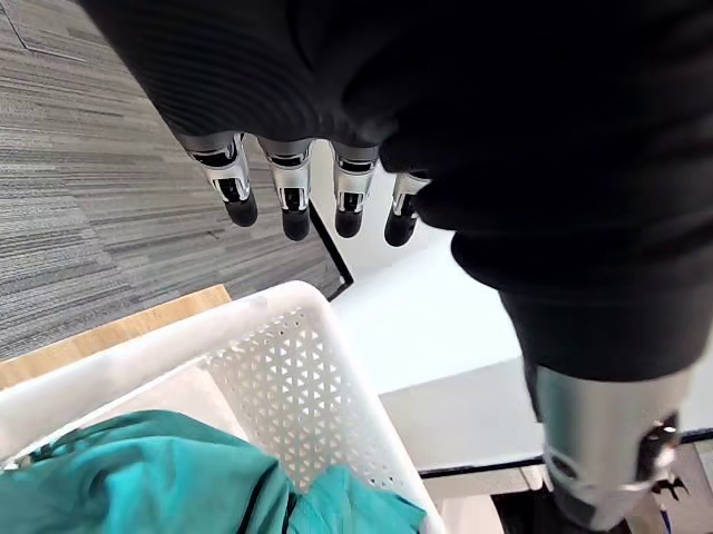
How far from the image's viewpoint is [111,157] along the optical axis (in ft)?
2.559

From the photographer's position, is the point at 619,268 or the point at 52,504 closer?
the point at 619,268

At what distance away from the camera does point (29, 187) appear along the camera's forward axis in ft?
2.047

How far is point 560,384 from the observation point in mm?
72

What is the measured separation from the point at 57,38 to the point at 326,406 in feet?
3.679

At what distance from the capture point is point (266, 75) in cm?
6.0

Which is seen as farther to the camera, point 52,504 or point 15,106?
point 15,106

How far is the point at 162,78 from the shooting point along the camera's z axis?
6.7 centimetres

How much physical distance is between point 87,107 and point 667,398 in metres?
1.096

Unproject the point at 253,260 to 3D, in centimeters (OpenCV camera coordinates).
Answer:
(-34.3, -5.4, 101.1)

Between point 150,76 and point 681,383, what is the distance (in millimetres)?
118

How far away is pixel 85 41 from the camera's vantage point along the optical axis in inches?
33.08

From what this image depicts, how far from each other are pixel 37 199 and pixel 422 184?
0.826 metres

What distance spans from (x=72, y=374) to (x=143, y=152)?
0.942m

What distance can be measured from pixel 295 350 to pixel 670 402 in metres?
0.200

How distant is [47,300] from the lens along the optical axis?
0.579 meters

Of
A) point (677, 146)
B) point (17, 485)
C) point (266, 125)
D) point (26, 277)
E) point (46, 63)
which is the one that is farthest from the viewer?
point (46, 63)

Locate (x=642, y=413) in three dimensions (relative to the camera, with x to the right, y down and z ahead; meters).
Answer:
(0.054, 0.027, 0.067)

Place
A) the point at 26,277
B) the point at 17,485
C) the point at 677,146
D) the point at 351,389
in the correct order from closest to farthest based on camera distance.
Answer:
the point at 677,146 → the point at 17,485 → the point at 351,389 → the point at 26,277

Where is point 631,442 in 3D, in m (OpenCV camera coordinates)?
(0.056, 0.035, 0.072)

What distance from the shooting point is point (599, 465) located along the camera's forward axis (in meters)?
0.078

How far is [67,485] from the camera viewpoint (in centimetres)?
13.6

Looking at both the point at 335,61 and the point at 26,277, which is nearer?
the point at 335,61
